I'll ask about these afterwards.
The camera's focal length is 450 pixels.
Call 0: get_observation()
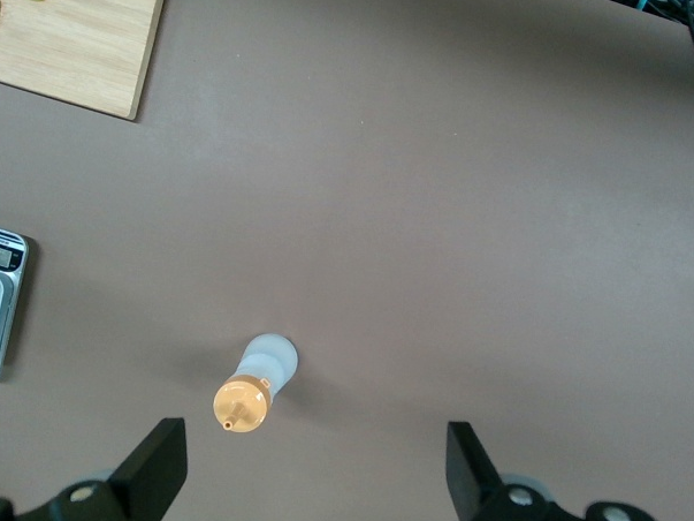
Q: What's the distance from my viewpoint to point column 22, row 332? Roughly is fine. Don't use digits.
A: twenty-three inches
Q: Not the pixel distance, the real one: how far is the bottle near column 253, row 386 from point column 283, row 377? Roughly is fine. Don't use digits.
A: four inches
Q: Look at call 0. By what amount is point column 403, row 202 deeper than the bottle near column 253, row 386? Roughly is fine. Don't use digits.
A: five inches
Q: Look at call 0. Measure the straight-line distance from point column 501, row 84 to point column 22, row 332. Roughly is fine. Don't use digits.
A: twenty-eight inches
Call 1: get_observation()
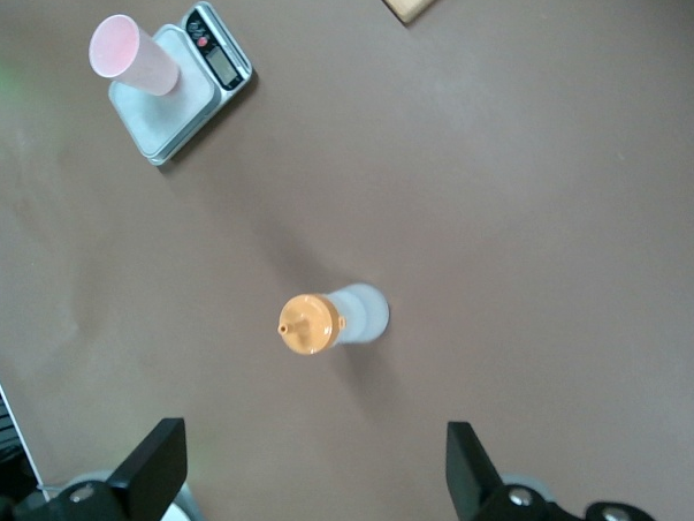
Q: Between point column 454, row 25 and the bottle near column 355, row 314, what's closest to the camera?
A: the bottle near column 355, row 314
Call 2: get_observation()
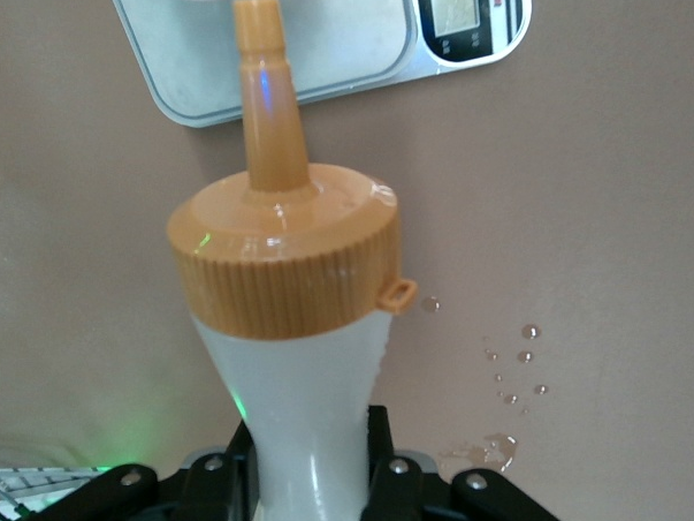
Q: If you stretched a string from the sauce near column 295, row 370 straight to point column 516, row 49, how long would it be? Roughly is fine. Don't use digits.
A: nine inches
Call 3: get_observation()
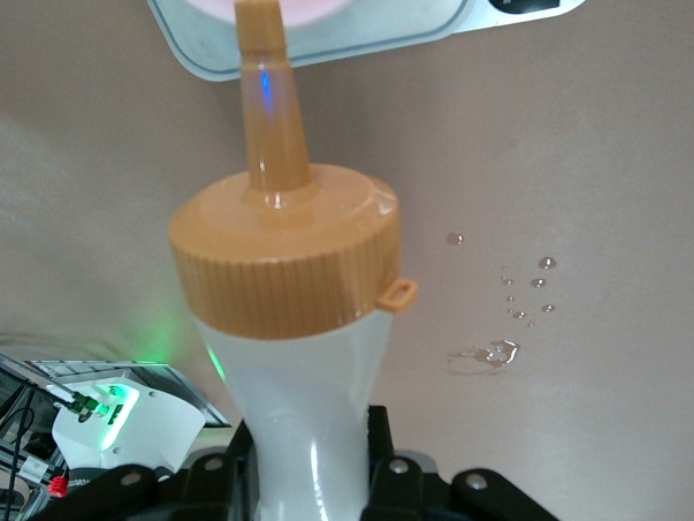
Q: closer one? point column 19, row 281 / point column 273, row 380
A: point column 273, row 380
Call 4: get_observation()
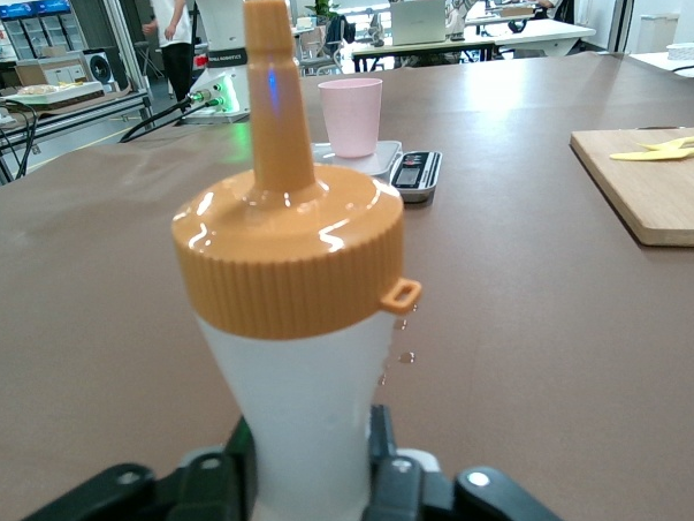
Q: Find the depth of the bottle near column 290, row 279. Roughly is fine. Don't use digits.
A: three inches
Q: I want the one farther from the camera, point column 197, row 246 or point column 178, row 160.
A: point column 178, row 160
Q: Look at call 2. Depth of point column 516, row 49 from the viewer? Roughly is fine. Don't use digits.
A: nine inches
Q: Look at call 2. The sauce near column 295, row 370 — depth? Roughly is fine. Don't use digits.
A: four inches
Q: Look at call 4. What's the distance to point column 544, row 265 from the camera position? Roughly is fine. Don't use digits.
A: fourteen inches
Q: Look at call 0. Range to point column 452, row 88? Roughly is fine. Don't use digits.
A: twenty-two inches
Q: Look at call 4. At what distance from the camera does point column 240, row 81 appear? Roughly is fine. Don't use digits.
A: forty-one inches
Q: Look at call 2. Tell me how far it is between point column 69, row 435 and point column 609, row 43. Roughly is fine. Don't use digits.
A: twenty-three inches
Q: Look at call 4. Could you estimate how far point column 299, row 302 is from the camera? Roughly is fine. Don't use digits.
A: three inches
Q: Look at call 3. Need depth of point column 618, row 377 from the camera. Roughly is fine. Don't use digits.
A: seventeen inches
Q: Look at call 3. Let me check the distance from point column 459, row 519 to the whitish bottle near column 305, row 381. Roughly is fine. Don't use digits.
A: two inches
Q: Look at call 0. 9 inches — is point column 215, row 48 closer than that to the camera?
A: nope
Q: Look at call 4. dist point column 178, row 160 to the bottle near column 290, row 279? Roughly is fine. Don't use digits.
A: thirty inches
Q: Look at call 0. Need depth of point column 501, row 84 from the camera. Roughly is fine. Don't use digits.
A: twenty-two inches
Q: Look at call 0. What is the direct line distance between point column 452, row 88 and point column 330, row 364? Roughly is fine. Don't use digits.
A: fifteen inches
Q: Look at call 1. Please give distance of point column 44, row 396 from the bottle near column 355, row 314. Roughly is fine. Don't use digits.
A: twenty-four inches
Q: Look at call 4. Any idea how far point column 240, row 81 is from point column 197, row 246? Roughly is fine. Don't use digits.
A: forty-two inches
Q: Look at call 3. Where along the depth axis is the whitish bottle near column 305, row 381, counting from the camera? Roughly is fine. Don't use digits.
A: four inches
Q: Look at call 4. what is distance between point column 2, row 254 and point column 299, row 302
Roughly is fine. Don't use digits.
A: twenty-two inches
